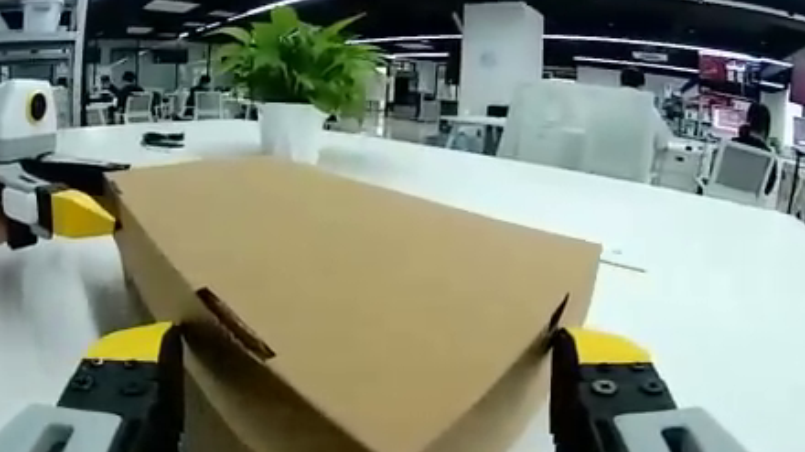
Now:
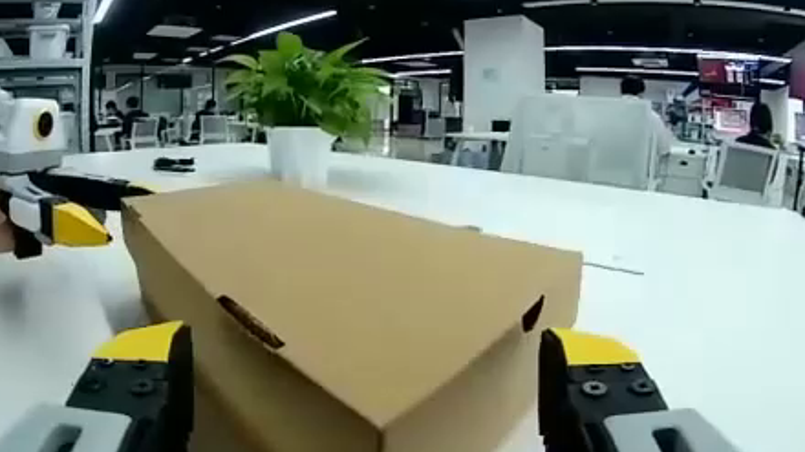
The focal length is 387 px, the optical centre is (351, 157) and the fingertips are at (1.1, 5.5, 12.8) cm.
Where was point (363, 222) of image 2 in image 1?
[364, 205]
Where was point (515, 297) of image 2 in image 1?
[538, 297]
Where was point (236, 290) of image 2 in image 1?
[219, 282]
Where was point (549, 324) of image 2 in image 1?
[565, 322]
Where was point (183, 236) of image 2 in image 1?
[166, 219]
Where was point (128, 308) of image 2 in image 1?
[111, 290]
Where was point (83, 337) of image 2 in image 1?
[58, 318]
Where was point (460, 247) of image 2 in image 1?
[474, 237]
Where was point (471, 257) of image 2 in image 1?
[486, 248]
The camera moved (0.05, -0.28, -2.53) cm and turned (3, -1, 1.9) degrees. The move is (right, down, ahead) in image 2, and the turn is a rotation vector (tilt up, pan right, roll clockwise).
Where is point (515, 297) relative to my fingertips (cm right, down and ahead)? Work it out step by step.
In image 1: (538, 297)
Lens distortion: too large to triangulate
Depth ≈ 13.3 cm
Right of the camera ≈ 6.3 cm
Down from the camera ≈ 5.4 cm
From the fingertips = (right, down, depth) - fingertips = (6.3, 5.4, 13.3) - (1.1, 5.5, 12.8) = (5.2, -0.1, 0.5) cm
Between the fingers? no
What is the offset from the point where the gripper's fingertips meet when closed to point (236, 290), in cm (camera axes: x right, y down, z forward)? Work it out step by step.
In image 1: (219, 282)
Lens distortion: too large to triangulate
Depth ≈ 14.0 cm
Right of the camera ≈ -4.5 cm
Down from the camera ≈ 5.2 cm
From the fingertips = (right, down, depth) - fingertips = (-4.5, 5.2, 14.0) - (1.1, 5.5, 12.8) = (-5.6, -0.3, 1.2) cm
Between the fingers? no
